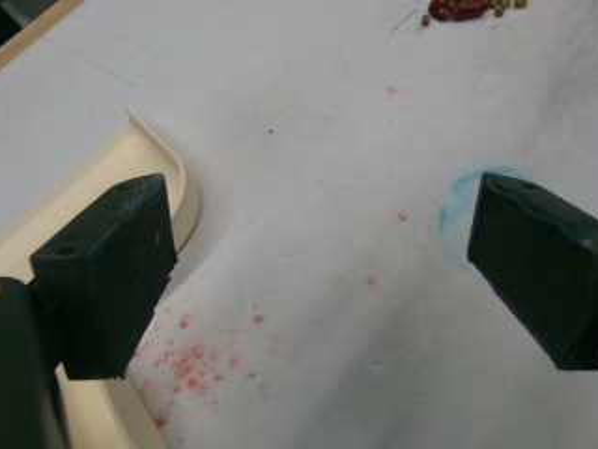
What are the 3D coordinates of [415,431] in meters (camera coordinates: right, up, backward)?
(0.036, -0.064, -0.125)

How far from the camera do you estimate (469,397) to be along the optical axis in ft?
0.410

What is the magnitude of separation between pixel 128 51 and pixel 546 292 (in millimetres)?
306

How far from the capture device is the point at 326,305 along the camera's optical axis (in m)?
0.153

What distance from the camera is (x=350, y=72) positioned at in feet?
0.697

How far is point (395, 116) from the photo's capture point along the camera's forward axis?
0.189 meters

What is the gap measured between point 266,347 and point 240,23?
214 mm

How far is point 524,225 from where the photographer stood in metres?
0.084

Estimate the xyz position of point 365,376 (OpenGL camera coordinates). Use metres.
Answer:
(0.022, -0.052, -0.137)

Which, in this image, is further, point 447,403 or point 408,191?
point 408,191

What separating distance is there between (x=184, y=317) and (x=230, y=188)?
0.064 metres

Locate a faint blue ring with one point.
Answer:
(466, 201)

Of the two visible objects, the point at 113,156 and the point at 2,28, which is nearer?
the point at 113,156

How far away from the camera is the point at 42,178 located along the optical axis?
0.245 metres

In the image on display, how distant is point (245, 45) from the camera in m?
0.252

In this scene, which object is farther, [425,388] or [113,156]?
[113,156]

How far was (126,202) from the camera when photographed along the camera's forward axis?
0.089 meters

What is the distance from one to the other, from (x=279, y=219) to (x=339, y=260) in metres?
0.035
